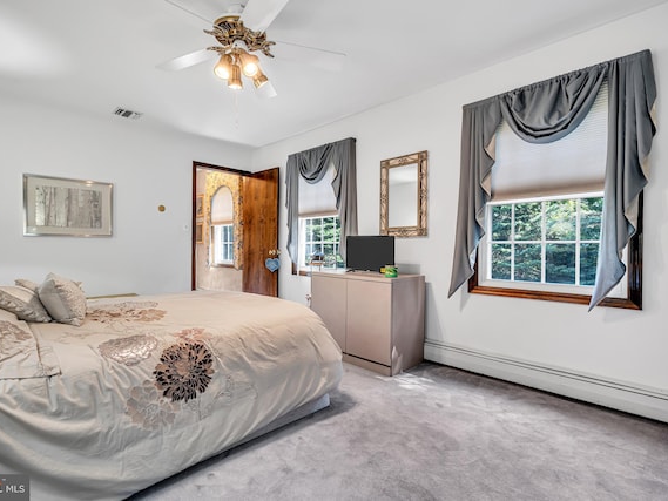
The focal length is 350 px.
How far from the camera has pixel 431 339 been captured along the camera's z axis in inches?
140

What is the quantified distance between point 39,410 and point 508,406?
8.94ft

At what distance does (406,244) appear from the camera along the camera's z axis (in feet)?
12.3

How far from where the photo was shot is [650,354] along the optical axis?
2.40m

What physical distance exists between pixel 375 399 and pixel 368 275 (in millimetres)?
1265

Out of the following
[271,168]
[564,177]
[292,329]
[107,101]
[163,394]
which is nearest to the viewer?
[163,394]

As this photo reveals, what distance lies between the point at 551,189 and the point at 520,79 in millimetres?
977

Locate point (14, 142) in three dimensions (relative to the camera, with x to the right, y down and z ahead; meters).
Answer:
(-3.35, -1.13, 3.60)

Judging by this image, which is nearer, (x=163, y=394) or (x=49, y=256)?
(x=163, y=394)

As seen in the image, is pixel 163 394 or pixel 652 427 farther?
pixel 652 427

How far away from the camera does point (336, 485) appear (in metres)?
1.67

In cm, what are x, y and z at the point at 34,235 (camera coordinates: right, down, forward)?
(-324, -16, 372)

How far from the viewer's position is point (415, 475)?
1760 mm

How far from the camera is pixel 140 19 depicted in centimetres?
236

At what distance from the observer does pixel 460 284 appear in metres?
3.21

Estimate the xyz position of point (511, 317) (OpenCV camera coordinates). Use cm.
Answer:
(150, 57, 304)

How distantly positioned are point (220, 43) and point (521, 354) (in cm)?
339

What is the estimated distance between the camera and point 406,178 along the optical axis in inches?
147

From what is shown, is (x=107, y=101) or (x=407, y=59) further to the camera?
(x=107, y=101)

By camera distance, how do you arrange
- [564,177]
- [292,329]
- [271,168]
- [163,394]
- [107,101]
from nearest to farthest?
[163,394] → [292,329] → [564,177] → [107,101] → [271,168]

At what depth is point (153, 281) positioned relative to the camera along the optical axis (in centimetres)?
459

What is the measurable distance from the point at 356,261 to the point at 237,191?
3.33 m

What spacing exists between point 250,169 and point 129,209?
6.43 feet
